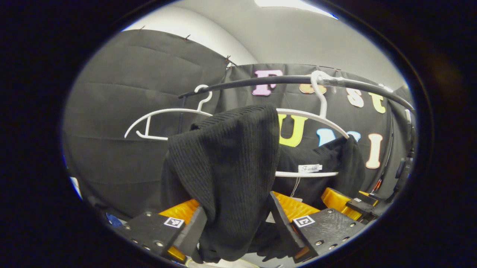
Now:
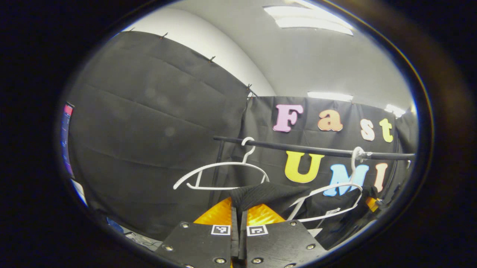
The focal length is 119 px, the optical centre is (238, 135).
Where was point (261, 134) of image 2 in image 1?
[240, 99]
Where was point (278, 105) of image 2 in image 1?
[257, 71]
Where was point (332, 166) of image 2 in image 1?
[318, 131]
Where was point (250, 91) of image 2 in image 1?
[229, 62]
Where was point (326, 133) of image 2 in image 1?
[308, 96]
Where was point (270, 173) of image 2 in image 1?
hidden
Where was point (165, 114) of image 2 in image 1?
[142, 90]
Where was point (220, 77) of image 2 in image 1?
[195, 51]
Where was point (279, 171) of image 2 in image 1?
hidden
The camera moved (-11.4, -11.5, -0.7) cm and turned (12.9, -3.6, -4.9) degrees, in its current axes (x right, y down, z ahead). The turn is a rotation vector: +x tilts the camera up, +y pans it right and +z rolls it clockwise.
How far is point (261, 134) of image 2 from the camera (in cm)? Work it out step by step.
In image 1: (240, 99)
Lens distortion: too large to triangulate
Depth by eye ~ 119.6 cm
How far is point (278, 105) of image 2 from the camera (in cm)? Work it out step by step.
In image 1: (257, 71)
Lens distortion: too large to triangulate
Depth by eye ~ 123.5 cm
